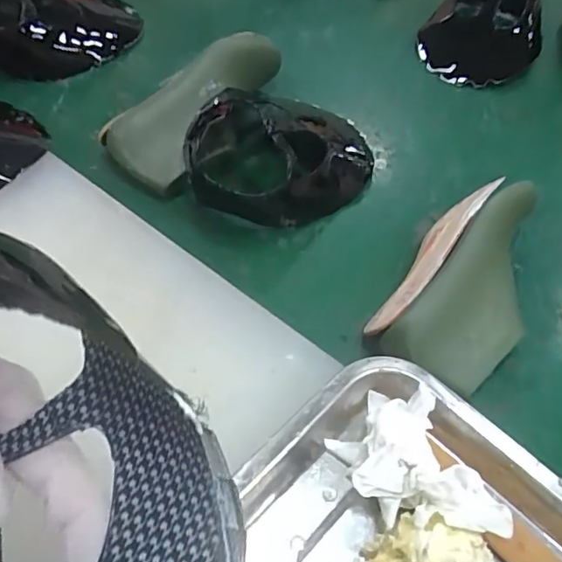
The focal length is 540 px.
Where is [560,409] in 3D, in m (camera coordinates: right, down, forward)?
(0.211, 0.097, 0.395)

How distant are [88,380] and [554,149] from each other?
53.5 cm

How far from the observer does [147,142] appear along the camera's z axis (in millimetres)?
513

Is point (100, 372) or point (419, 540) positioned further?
point (419, 540)

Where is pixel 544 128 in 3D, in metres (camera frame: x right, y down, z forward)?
(0.291, -0.170, 0.579)

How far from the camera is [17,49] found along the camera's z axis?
0.616 m

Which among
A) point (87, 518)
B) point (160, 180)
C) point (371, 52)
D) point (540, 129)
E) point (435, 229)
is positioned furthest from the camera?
point (371, 52)

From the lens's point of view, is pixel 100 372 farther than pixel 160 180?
No

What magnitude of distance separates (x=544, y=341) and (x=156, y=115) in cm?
40.1

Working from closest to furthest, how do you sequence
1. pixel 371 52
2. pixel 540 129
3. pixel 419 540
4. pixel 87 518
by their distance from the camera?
pixel 87 518
pixel 419 540
pixel 540 129
pixel 371 52

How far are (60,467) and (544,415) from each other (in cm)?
33.3

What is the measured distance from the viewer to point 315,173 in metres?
0.486

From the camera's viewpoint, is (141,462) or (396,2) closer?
(141,462)

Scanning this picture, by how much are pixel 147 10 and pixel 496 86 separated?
18.67 inches

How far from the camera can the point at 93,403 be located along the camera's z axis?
209 mm

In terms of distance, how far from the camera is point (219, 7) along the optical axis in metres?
0.756

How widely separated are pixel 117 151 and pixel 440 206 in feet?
1.007

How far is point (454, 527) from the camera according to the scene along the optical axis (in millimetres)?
269

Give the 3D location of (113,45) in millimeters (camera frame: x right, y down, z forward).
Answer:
(-199, -282, 664)

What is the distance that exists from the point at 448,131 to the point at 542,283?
0.210 metres

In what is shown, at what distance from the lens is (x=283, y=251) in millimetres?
474

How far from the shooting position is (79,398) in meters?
0.209

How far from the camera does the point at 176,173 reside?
1.664 feet
